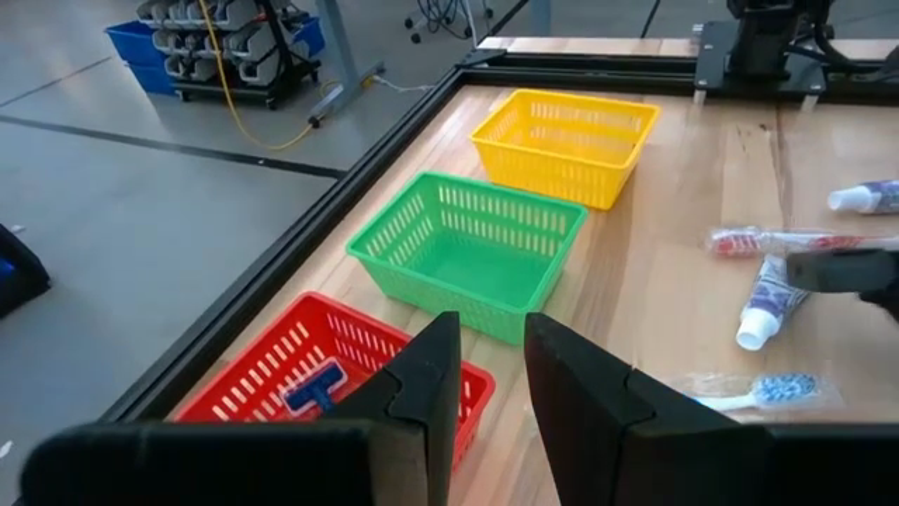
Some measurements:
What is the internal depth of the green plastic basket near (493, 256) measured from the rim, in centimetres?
5.5
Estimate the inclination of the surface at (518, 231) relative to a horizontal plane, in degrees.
76
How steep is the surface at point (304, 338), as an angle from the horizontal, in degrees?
72
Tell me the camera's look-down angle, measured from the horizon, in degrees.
43
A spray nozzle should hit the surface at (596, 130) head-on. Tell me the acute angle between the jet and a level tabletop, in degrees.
25
